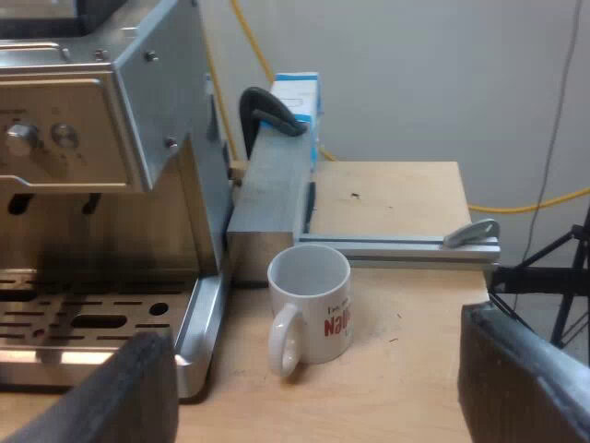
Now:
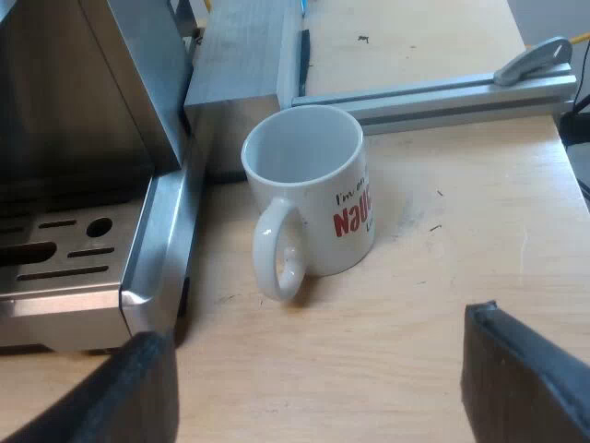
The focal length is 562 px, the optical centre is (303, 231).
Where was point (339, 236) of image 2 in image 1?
[326, 336]
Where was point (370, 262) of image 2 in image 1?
[345, 358]
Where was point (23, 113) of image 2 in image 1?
[120, 223]
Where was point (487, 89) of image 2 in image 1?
[437, 247]
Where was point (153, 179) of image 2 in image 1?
[199, 279]
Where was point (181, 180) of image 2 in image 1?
[218, 282]
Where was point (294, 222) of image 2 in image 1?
[298, 322]
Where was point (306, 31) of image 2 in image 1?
[313, 183]
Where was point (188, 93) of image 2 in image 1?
[230, 222]
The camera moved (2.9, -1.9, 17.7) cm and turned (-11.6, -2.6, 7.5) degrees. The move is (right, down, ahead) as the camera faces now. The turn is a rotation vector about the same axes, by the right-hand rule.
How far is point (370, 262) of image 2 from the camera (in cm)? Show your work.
Match in image 1: (345, 358)
Lens distortion: small
With the camera's turn undone = (345, 358) rotated by (11.6, 2.6, -7.5) degrees = (378, 235)
Parallax in y = 235 − 262 = -27 px
Pixels from centre = 235 − 231 = 4 px
Depth = (focal length × move down − pixels from centre × move ahead) / parallax = (562 × (-1.9) − 4 × 17.7) / (-27) = (-1067.8 − 70.8) / (-27) = -1138.6 / (-27) = 42.2 cm
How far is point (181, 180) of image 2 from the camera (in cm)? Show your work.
Match in image 1: (218, 282)
Lens distortion: small
With the camera's turn undone = (218, 282) rotated by (11.6, 2.6, -7.5) degrees = (244, 177)
Parallax in x = 244 − 181 = 63 px
Pixels from centre = 244 − 303 = -59 px
Depth = (focal length × move right − pixels from centre × move ahead) / parallax = (562 × 2.9 − (-59) × 17.7) / 63 = (1629.8 − (-1044.3)) / 63 = 2674.1 / 63 = 42.4 cm
